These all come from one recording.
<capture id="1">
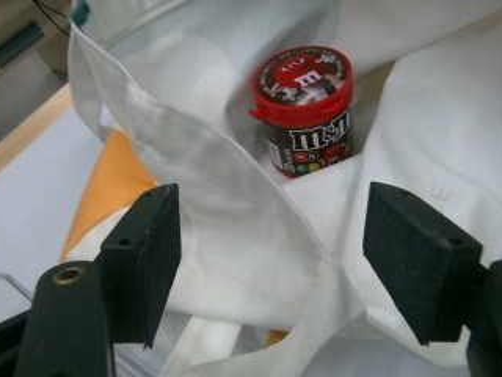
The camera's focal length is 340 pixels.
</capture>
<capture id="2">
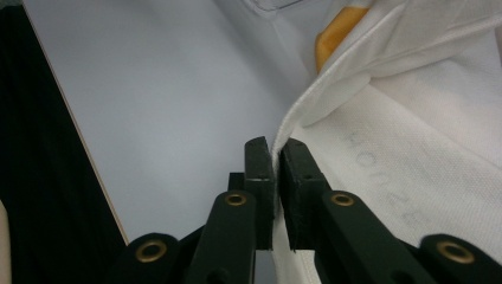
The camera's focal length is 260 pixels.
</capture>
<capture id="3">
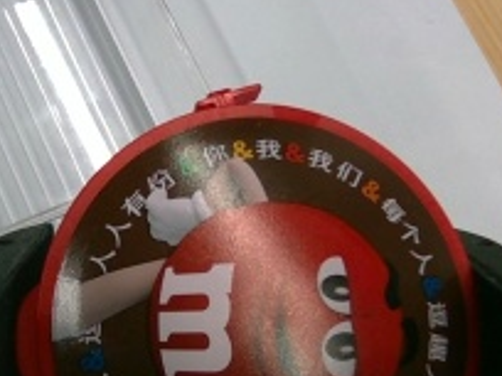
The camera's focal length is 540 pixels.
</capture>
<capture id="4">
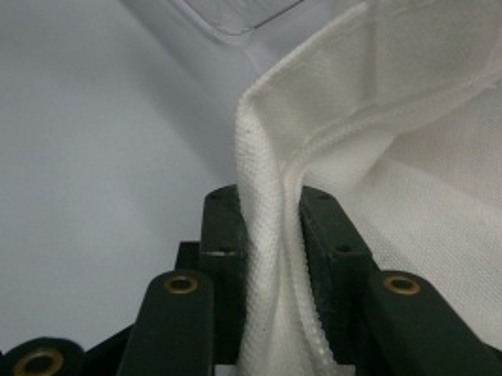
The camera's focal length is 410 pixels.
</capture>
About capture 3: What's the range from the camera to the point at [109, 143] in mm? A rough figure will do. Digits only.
282

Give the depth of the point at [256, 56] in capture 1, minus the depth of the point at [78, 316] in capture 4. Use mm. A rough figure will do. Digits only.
119

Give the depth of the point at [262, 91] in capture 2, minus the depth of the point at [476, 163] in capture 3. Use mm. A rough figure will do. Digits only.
-199

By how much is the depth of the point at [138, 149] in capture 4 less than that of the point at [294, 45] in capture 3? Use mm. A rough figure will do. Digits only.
187

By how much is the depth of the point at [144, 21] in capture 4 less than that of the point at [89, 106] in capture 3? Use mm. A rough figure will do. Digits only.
110

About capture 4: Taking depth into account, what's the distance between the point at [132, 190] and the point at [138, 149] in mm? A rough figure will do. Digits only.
17

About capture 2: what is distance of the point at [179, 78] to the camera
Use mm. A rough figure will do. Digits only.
148

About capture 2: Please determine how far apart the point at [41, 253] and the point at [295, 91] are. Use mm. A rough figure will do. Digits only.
147

